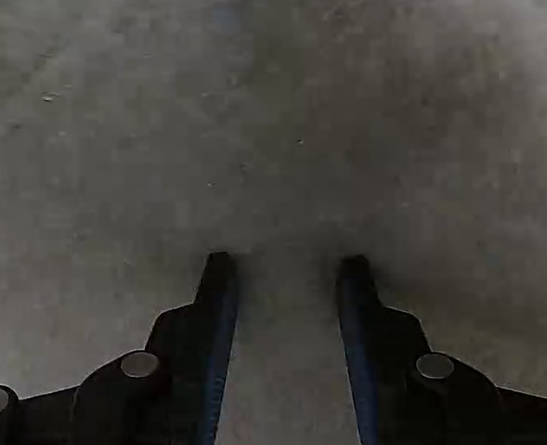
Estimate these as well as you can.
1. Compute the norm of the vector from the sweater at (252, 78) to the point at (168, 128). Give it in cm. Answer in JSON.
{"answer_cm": 2.3}
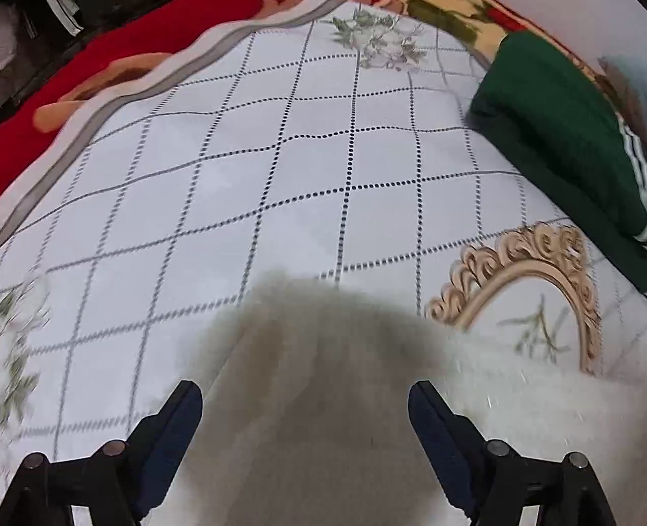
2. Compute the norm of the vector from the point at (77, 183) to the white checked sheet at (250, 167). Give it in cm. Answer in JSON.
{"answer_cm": 18.0}
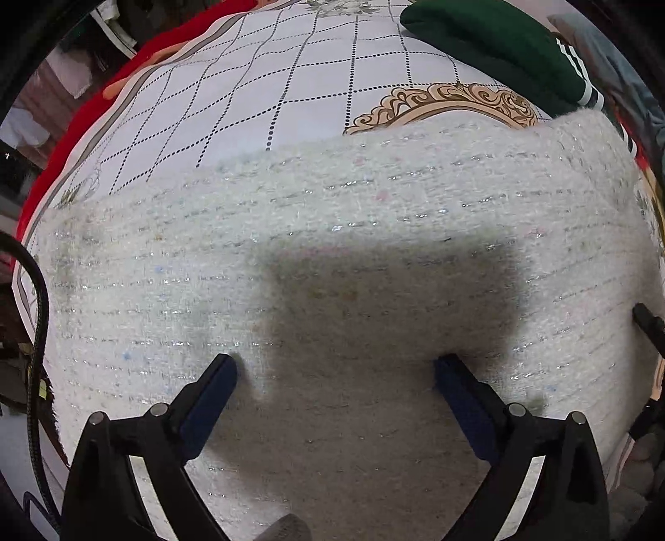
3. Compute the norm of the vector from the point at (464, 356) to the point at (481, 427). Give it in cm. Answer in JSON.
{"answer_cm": 4.9}
